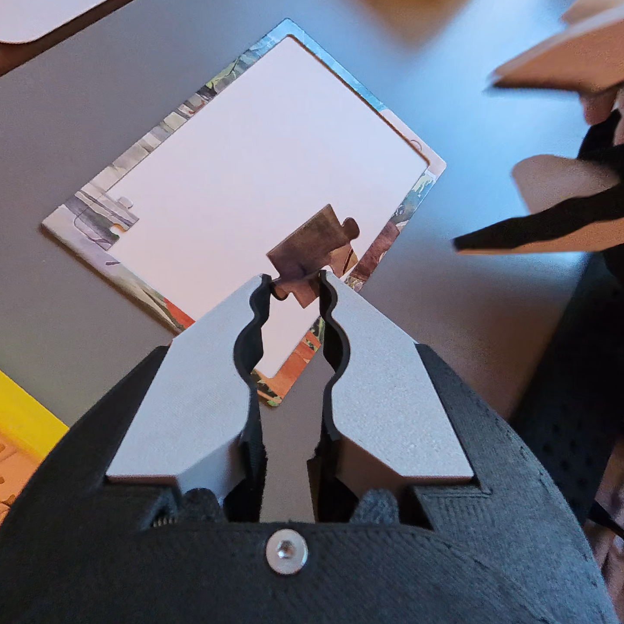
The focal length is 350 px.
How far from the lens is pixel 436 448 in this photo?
0.228ft

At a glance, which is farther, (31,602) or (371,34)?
(371,34)

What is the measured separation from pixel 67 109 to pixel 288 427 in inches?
11.71

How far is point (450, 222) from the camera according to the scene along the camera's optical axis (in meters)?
0.359

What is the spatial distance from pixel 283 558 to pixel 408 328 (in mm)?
284

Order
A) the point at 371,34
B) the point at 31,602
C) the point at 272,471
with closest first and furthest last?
1. the point at 31,602
2. the point at 272,471
3. the point at 371,34

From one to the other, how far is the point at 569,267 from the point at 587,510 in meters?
0.241

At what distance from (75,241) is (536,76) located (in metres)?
0.275

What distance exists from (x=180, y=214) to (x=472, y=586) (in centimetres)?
28.1

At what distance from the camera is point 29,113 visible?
0.249 m

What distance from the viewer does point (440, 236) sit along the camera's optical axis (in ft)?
1.154

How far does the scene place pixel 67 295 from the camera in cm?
23.7

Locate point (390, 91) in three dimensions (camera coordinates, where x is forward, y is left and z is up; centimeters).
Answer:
(36.5, -8.1, 22.8)

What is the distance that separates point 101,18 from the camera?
0.279 meters

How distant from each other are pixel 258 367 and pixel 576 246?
207 millimetres

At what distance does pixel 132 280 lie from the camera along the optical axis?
252mm

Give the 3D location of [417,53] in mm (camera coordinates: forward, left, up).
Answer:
(387, -115, 283)

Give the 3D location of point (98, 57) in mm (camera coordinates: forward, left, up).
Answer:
(273, 173, 204)

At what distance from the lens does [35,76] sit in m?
0.255

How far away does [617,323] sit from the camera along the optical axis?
37.9 centimetres

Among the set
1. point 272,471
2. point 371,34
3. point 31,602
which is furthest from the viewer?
point 371,34
